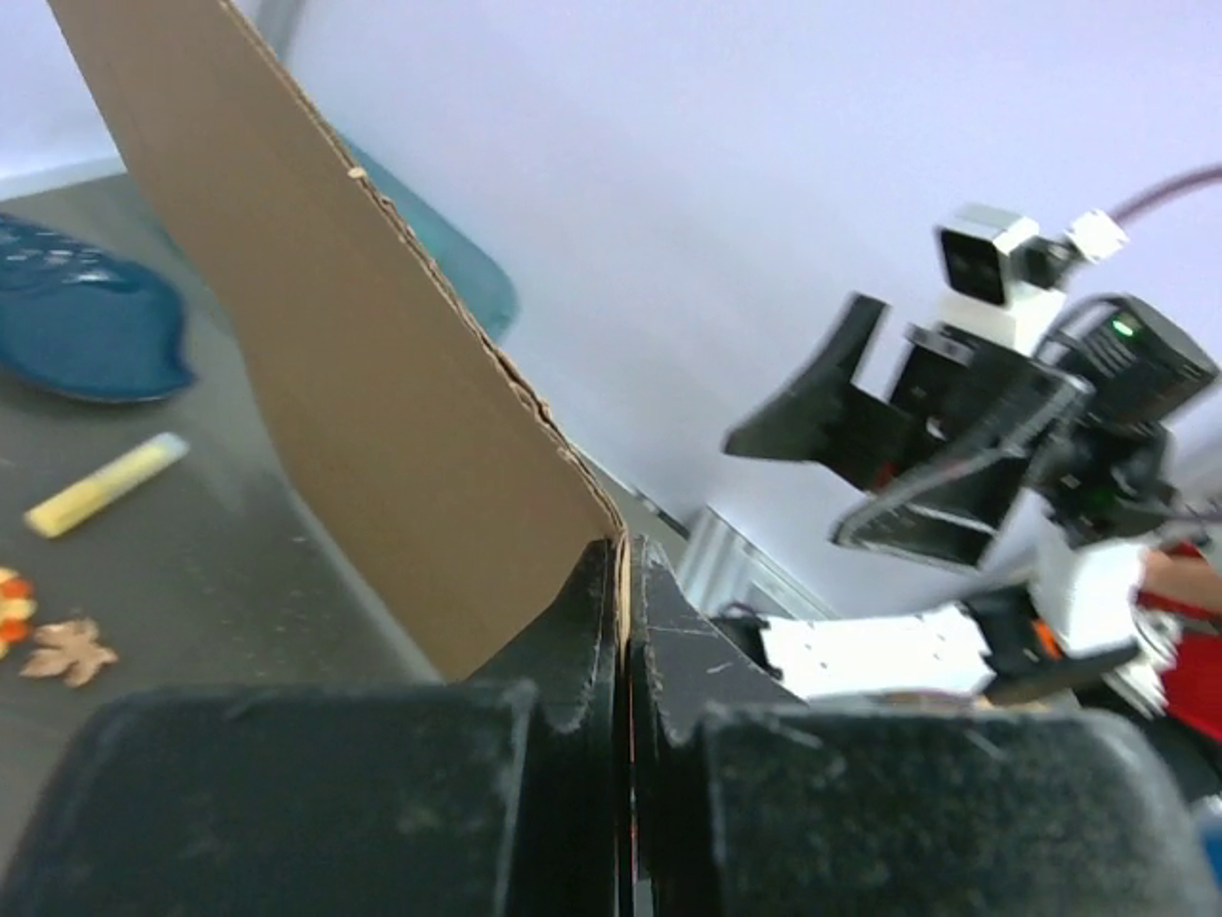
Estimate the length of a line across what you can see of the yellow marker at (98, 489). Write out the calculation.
Real span ≈ 11.9 cm
Edges: (33, 530), (179, 440)
Span in pixels = sqrt((179 - 33)^2 + (530 - 440)^2) = 172 px
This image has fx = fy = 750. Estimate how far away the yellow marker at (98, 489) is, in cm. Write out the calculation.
Depth = focal length * real span / span in pixels = 750 * 11.9 / 172 = 51.9 cm
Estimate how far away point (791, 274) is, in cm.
76.1
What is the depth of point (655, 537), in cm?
87.2
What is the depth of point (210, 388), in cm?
64.8
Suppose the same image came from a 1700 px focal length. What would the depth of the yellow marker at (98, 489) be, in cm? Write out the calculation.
Depth = focal length * real span / span in pixels = 1700 * 11.9 / 172 = 117.6 cm
